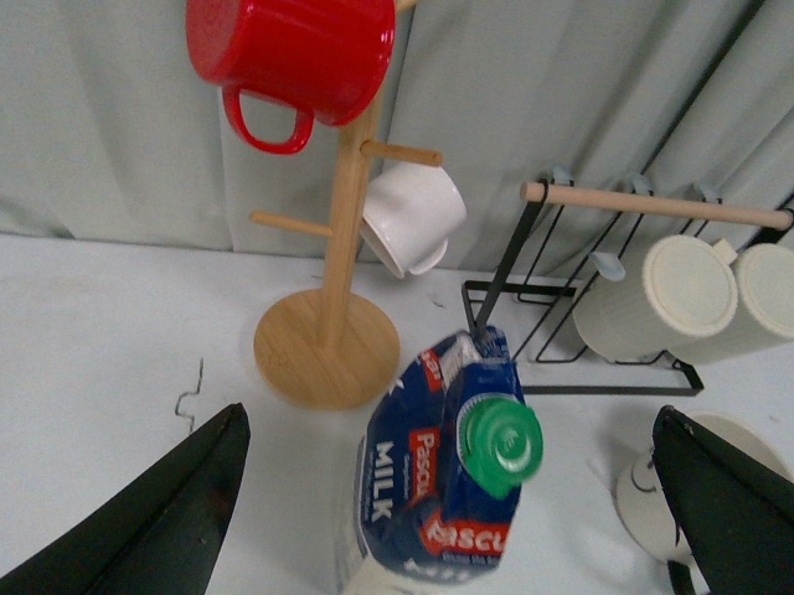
Query: If the cup had been mistakenly moved to exactly where the green cap seen at [500, 436] is, which way would it need to go back in the image, left or right?
Result: Left
Query: If this photo were rotated 90 degrees counterclockwise, would the green cap seen at [500, 436] be below or above the cup?
Result: Above
